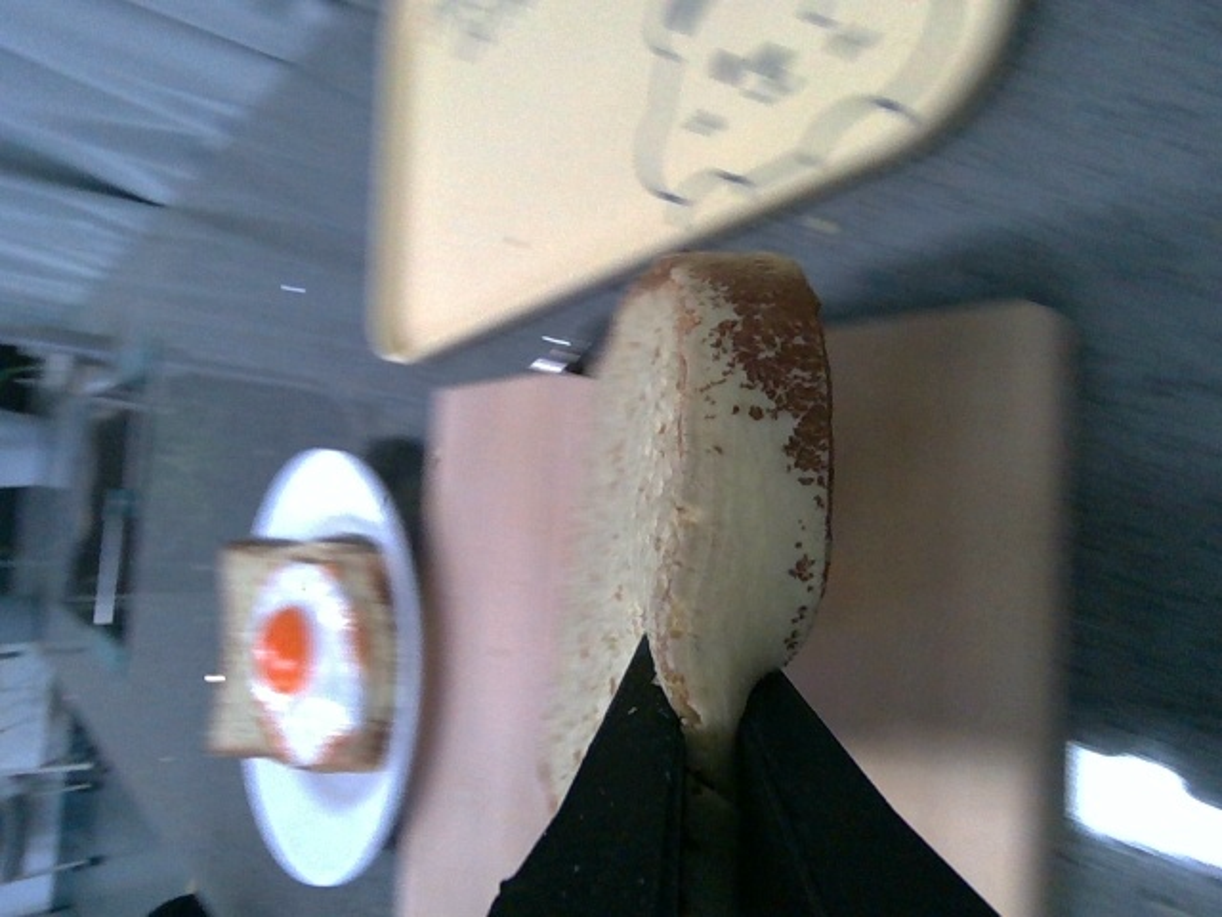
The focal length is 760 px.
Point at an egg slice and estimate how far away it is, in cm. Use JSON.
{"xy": [308, 688], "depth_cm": 34.0}
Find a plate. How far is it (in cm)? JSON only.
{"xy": [325, 822], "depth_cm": 35.8}
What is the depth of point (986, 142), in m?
0.173
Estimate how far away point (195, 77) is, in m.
0.584
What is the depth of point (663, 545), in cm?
7.9
